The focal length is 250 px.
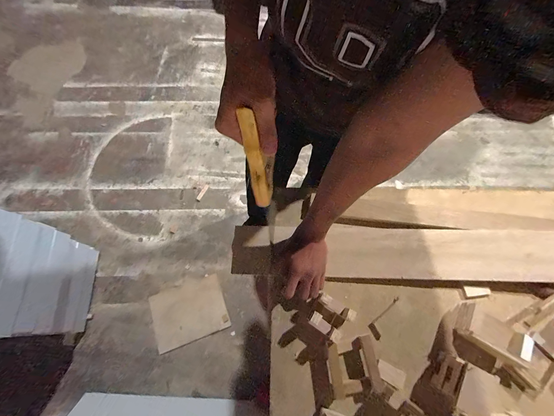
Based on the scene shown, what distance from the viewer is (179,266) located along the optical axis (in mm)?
1221

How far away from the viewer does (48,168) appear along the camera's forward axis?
4.645 ft

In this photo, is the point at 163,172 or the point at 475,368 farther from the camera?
the point at 163,172

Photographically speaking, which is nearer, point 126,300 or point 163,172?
point 126,300

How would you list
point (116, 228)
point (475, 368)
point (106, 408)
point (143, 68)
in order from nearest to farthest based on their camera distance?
1. point (475, 368)
2. point (106, 408)
3. point (116, 228)
4. point (143, 68)

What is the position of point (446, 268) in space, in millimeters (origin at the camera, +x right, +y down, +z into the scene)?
(333, 120, 494)

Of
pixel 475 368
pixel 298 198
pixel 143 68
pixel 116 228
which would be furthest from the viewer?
pixel 143 68

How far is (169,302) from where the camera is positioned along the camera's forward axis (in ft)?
3.871

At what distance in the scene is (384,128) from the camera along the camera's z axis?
269 mm

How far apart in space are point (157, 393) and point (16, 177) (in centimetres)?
138.6

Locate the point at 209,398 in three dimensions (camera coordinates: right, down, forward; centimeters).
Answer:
(-27.3, 77.1, 101.4)

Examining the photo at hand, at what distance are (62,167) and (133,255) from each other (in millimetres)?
703

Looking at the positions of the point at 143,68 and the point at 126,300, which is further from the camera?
the point at 143,68

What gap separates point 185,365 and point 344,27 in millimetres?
1287

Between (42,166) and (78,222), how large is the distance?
0.442m

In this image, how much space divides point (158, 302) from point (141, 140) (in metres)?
0.900

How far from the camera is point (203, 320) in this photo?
3.770 feet

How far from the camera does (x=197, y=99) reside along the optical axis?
1.563 metres

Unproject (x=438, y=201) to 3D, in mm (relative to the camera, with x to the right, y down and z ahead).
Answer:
(365, -15, 564)

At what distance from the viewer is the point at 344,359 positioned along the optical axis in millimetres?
452

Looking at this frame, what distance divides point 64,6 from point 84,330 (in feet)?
7.040

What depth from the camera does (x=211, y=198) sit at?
1361 mm

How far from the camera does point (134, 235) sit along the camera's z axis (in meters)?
1.276
